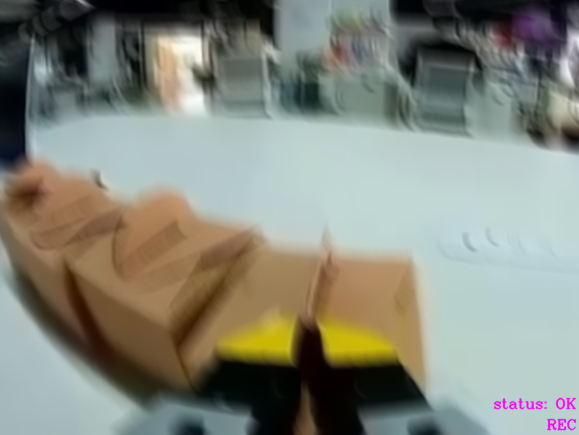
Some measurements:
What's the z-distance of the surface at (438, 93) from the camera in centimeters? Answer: 216
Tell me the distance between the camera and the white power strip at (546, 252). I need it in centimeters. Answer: 29
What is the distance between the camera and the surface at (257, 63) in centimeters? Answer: 241
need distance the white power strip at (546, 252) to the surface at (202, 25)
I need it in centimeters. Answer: 546
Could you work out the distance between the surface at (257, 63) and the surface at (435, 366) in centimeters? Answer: 260
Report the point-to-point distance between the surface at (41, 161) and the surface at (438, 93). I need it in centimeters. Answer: 250
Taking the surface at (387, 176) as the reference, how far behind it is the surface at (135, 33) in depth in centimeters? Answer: 384
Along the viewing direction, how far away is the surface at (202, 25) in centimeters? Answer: 448
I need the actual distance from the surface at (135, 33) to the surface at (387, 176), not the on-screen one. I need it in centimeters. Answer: 553
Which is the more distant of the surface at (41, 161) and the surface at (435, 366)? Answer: surface at (41, 161)
